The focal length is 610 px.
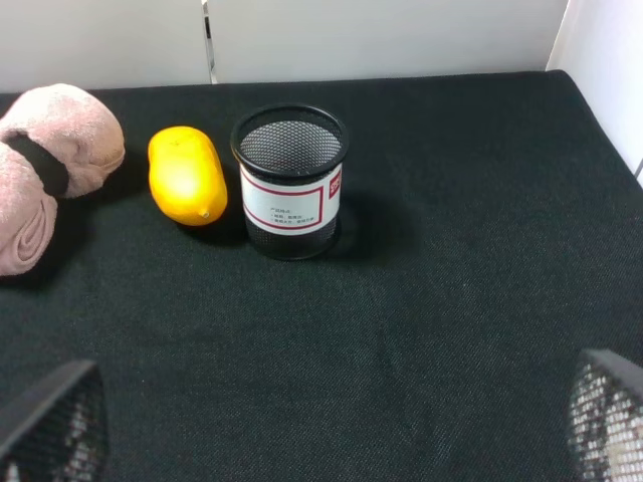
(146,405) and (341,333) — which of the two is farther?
(341,333)

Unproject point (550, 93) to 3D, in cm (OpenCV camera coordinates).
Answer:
(24.9, -16.4, 68.0)

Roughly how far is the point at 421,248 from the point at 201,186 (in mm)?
188

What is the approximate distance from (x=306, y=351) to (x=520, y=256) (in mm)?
202

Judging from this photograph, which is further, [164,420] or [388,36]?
[388,36]

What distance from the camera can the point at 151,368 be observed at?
0.427 m

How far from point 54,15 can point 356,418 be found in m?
0.512

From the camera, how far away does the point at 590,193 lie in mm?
571

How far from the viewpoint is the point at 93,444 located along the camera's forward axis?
4.12 inches

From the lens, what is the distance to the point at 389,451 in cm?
39.2

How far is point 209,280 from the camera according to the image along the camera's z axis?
0.482 meters

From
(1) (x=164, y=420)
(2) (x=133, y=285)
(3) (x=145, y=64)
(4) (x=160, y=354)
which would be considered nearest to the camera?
(1) (x=164, y=420)

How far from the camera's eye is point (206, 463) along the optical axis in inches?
15.06

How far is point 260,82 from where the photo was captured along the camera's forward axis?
711mm

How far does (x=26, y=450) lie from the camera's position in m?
0.086

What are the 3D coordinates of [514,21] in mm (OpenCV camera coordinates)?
(218, -252, 706)

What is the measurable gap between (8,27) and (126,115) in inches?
6.21

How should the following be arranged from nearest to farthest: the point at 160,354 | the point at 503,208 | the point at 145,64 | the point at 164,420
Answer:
the point at 164,420, the point at 160,354, the point at 503,208, the point at 145,64

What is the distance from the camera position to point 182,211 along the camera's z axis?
0.488m

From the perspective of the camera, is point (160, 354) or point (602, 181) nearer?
point (160, 354)

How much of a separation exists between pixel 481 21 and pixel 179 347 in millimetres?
504

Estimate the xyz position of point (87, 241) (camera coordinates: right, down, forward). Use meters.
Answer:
(-0.193, -0.001, 0.504)

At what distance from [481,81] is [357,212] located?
26.1 cm
